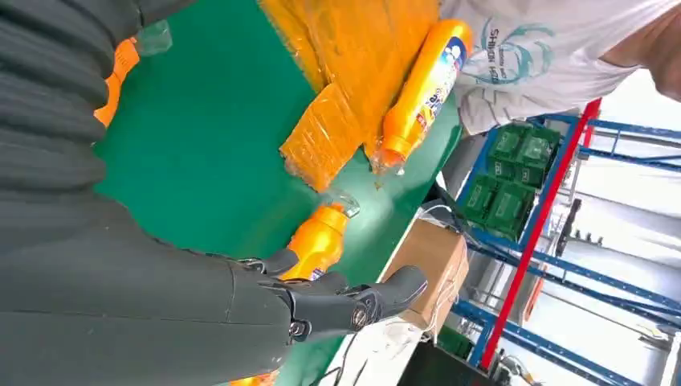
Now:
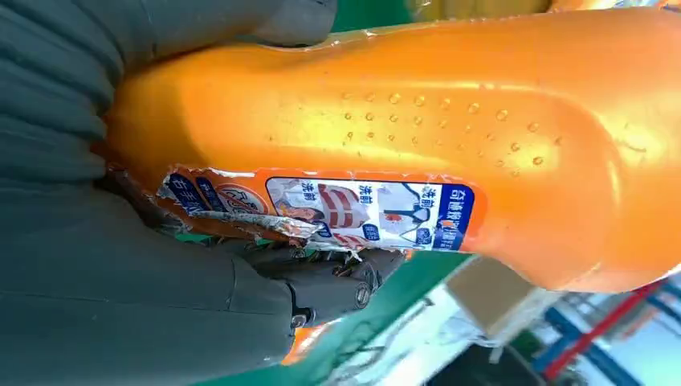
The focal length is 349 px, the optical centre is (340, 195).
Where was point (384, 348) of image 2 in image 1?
[340, 368]
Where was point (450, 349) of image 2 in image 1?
[398, 361]
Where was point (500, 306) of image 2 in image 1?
[425, 291]
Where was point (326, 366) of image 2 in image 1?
out of view
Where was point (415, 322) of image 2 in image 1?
[361, 335]
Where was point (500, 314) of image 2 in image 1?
[427, 298]
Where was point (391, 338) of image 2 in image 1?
[344, 359]
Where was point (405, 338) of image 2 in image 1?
[356, 355]
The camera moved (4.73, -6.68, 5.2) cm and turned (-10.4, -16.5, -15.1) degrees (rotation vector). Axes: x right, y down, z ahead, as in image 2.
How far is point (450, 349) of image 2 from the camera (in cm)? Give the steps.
Match in image 1: (398, 361)
Lens distortion: small
Corrected for the turn = (398, 361) rotated by (10.4, 16.5, 15.1) degrees = (461, 320)
Disparity in y = 320 - 349 = -29 px
Pixels from centre = 320 - 195 = 125 px
Depth = (focal length * move down - pixels from centre * move ahead) / disparity = (349 * (-6.68) - 125 * 5.2) / (-29) = (-2331.32 - 650) / (-29) = -2981.32 / (-29) = 102.8 cm
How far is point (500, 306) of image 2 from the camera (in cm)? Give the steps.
Match in image 1: (425, 291)
Lens distortion: small
Corrected for the turn = (425, 291) rotated by (10.4, 16.5, 15.1) degrees = (513, 266)
Disparity in y = 266 - 306 = -40 px
Pixels from centre = 266 - 195 = 71 px
Depth = (focal length * move down - pixels from centre * move ahead) / disparity = (349 * (-6.68) - 71 * 5.2) / (-40) = (-2331.32 - 369.2) / (-40) = -2700.52 / (-40) = 67.5 cm
